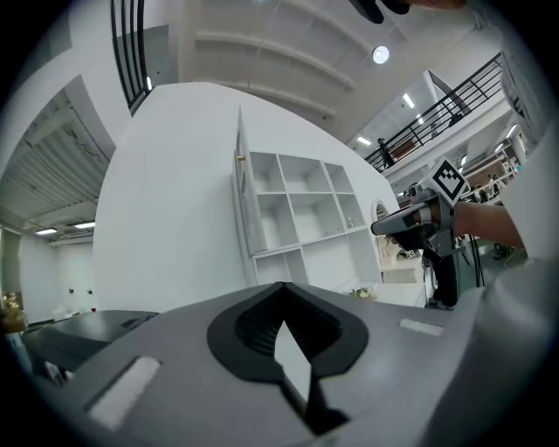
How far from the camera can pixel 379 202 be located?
4.972ft

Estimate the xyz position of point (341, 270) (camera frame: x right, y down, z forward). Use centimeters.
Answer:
(51.7, 41.5, 104.6)

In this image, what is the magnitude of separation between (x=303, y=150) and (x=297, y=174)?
1.275 feet

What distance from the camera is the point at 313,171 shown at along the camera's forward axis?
1.07 m

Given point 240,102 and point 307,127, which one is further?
point 307,127

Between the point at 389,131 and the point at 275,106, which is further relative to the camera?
the point at 389,131

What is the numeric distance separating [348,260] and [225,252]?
1.02 metres

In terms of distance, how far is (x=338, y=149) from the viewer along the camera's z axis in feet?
5.20

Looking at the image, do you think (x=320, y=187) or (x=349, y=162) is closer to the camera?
(x=320, y=187)

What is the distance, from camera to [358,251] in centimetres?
107.2

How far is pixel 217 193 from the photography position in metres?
0.84

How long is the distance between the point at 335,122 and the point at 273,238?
16.463 ft

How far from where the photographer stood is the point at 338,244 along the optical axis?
1.11m

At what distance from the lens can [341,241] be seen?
112.9 centimetres

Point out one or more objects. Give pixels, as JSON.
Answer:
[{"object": "door", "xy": [241, 189]}]

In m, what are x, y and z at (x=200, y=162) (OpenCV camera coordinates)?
(-0.602, -0.445, 0.843)

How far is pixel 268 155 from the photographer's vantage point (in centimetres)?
82.2

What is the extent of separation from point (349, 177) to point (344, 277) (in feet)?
3.81
